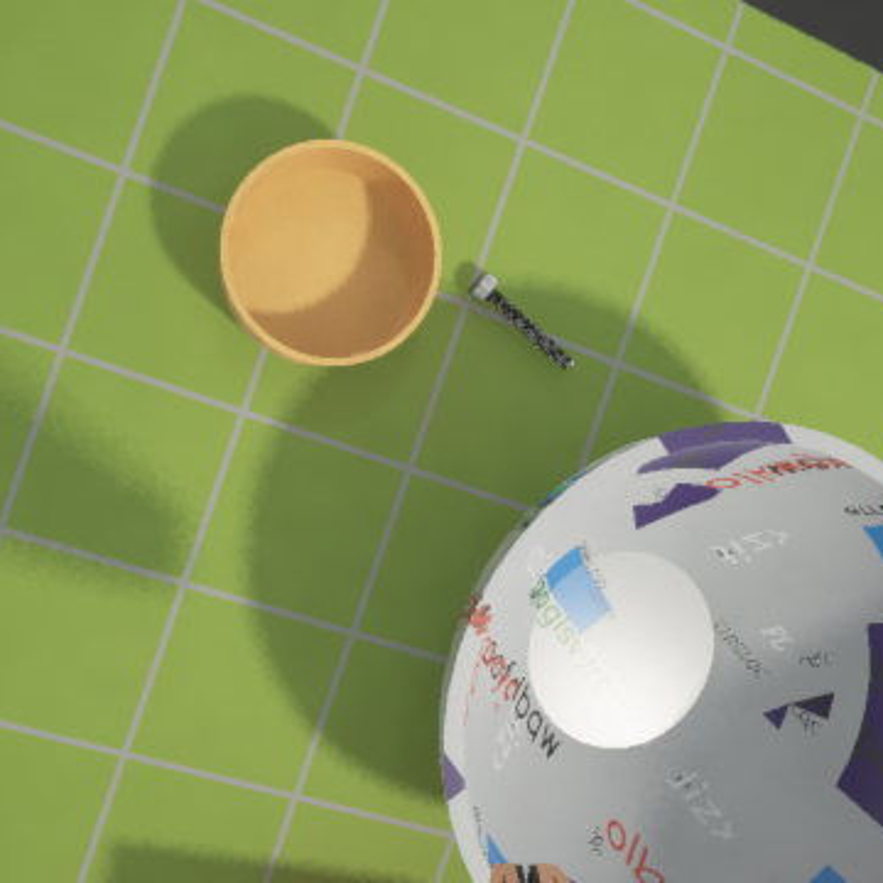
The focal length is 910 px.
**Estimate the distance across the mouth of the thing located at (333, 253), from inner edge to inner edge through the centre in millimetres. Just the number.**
46

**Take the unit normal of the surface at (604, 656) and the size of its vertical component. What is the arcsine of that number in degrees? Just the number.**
90

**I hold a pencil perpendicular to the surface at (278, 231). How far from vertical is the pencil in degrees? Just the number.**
0

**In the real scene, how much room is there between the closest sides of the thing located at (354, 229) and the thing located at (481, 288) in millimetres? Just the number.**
13

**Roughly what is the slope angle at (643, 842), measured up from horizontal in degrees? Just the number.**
51

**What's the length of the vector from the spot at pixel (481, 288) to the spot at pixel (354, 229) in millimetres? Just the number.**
35

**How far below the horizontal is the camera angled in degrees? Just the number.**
74

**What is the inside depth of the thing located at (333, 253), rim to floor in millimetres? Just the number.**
20

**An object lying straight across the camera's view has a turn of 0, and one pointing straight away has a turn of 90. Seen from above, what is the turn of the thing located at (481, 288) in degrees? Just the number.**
40

